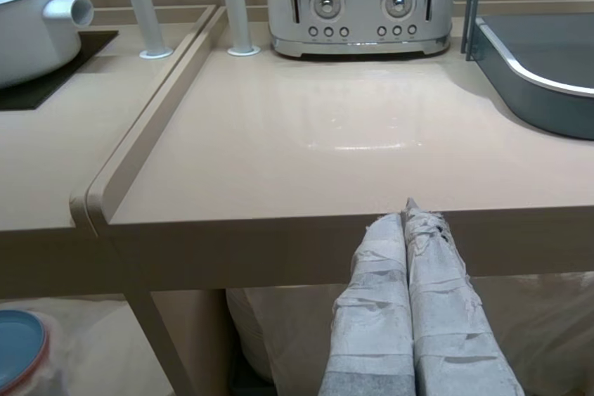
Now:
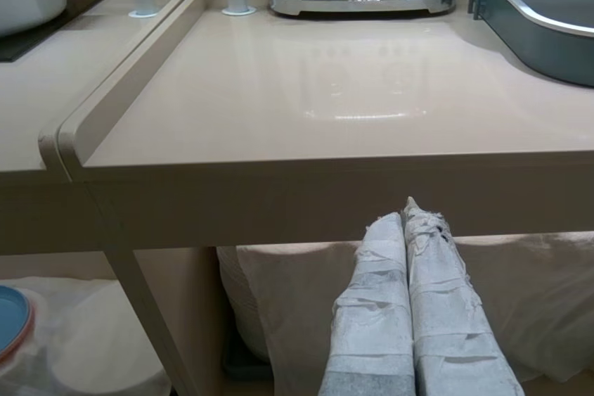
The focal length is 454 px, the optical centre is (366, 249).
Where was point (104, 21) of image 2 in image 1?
[117, 62]
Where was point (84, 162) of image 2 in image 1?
[109, 220]
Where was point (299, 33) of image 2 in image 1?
[301, 73]
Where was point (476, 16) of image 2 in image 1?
[468, 57]
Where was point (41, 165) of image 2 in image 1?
[71, 223]
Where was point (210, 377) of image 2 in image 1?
out of view
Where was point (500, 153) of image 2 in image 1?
[485, 210]
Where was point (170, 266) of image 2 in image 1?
[182, 301]
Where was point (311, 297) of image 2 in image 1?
[313, 325]
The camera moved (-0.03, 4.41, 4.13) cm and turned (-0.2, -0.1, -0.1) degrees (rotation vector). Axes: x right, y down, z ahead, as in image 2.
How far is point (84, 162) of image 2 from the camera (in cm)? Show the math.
Same point in image 1: (109, 220)
Lens distortion: small
Corrected for the turn = (109, 220) rotated by (0.2, 0.1, 0.1) degrees = (110, 218)
Shift in y = 218 − 162 = 56 px
Pixels from centre = 218 − 249 = -31 px
Depth = (focal length × move down − pixels from centre × move ahead) / shift = (454 × 4.41 − (-31) × 4.13) / 56 = (2002.14 − (-128.03)) / 56 = 2130.17 / 56 = 38.0 cm
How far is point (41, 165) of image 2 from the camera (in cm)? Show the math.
Same point in image 1: (71, 223)
Lens distortion: small
Corrected for the turn = (71, 223) rotated by (0.2, 0.1, 0.1) degrees = (72, 221)
Shift in y = 221 − 165 = 56 px
Pixels from centre = 221 − 249 = -28 px
Depth = (focal length × move down − pixels from centre × move ahead) / shift = (454 × 4.41 − (-28) × 4.13) / 56 = (2002.14 − (-115.64)) / 56 = 2117.78 / 56 = 37.8 cm
